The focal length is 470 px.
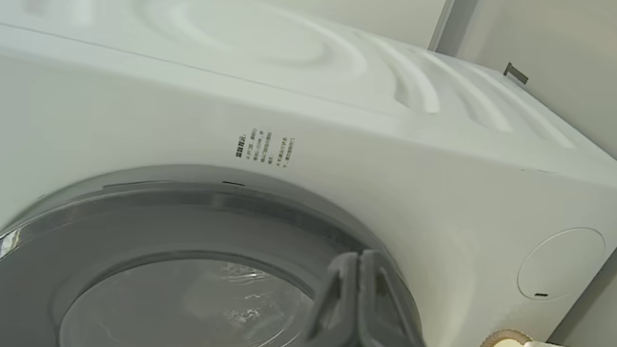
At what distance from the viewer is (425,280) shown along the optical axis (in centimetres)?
49.2

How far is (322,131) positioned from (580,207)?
0.28 metres

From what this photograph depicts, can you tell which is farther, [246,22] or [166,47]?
[246,22]

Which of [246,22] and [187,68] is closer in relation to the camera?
[187,68]

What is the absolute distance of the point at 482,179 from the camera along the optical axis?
1.409ft

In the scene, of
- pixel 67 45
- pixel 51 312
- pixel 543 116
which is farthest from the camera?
pixel 543 116

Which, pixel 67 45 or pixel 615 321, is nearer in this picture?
pixel 67 45

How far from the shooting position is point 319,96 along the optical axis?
16.38 inches

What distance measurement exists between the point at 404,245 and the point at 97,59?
30.9 cm

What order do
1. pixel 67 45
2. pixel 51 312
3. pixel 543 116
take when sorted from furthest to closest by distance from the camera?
pixel 543 116
pixel 51 312
pixel 67 45

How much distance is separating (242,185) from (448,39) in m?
0.80

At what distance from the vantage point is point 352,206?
17.13 inches

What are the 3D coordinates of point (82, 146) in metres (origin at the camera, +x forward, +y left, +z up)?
(0.389, 0.175, 0.021)

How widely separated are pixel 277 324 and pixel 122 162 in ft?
0.84

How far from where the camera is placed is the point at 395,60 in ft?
1.96

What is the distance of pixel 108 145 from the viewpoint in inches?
15.46

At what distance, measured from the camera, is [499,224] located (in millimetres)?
459

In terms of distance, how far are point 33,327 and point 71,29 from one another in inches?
10.90

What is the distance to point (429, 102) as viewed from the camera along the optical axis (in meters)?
0.49

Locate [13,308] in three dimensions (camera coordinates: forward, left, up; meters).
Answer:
(0.433, 0.259, -0.119)

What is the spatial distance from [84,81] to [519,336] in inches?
18.43

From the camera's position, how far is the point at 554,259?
1.611 feet

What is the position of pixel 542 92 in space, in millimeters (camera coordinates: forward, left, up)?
(779, -399, 140)
